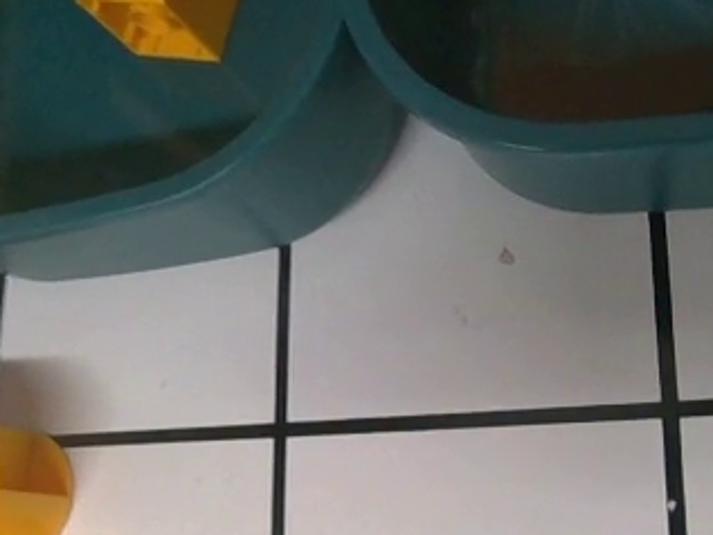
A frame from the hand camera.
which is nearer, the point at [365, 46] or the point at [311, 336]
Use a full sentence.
Of the point at [311, 336] and the point at [365, 46], the one nearer the lens is the point at [365, 46].

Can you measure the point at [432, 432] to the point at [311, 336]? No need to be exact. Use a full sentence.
The actual distance between the point at [432, 432] and the point at [311, 336] is close to 4 cm.

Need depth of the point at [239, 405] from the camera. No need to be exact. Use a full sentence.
The scene depth at the point at [239, 405] is 24 cm.

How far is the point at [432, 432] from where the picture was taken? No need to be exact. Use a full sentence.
The point at [432, 432] sits 22 cm from the camera.

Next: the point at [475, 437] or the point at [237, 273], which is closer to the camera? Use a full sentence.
Comparing the point at [475, 437] and the point at [237, 273], the smaller distance from the camera belongs to the point at [475, 437].

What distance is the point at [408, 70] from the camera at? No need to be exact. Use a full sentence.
The camera's distance to the point at [408, 70] comes out to 17 cm.

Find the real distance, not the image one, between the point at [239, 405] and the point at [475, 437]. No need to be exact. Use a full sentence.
The straight-line distance between the point at [239, 405] and the point at [475, 437] is 7 cm.

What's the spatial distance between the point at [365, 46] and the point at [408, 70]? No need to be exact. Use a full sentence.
The vector from the point at [365, 46] to the point at [408, 70] has a length of 1 cm.

